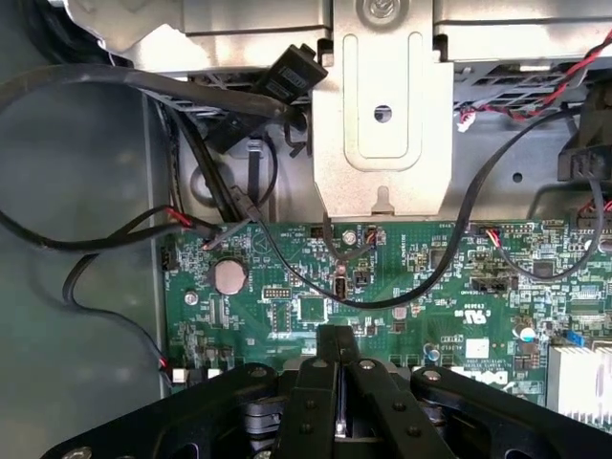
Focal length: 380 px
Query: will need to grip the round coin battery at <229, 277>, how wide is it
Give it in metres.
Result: 0.021 m
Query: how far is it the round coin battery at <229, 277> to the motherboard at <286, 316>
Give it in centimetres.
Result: 4.1 cm
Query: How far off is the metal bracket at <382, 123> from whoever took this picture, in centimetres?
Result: 13.1 cm
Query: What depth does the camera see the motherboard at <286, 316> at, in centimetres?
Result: 22.5 cm
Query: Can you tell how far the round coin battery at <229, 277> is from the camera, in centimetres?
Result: 21.9 cm
